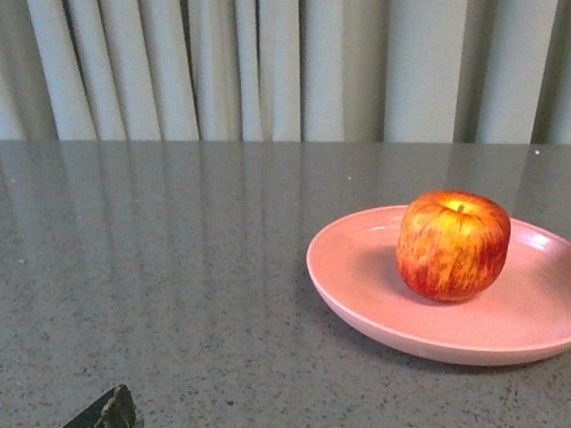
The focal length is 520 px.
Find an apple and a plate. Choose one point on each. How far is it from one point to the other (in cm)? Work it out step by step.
Apple: pixel (451, 251), depth ≈ 30.9 cm
Plate: pixel (550, 297), depth ≈ 34.6 cm
Offset across the image ≈ 8.2 cm
Depth offset = 34.6 - 30.9 = 3.7 cm
Total distance = sqrt(offset across the image^2 + depth offset^2) = sqrt(8.2^2 + 3.7^2) = 9.0 cm
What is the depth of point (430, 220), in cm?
31.5
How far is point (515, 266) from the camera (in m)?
0.382
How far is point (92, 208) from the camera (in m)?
0.508
